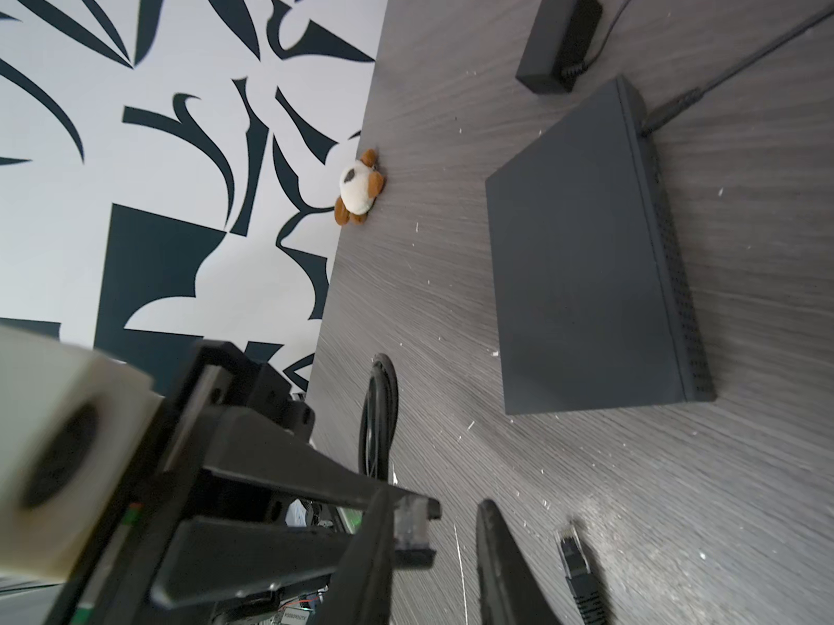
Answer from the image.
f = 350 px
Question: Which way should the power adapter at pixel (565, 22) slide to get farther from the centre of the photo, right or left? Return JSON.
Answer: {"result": "right"}

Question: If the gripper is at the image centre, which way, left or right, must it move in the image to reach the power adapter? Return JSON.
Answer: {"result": "right"}

